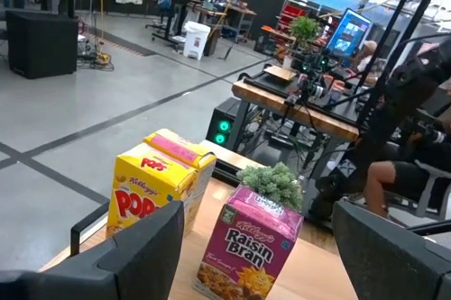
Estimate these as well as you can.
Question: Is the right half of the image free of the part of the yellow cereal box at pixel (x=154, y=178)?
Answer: yes

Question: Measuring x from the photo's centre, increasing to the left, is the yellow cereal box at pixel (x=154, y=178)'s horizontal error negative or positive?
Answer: positive

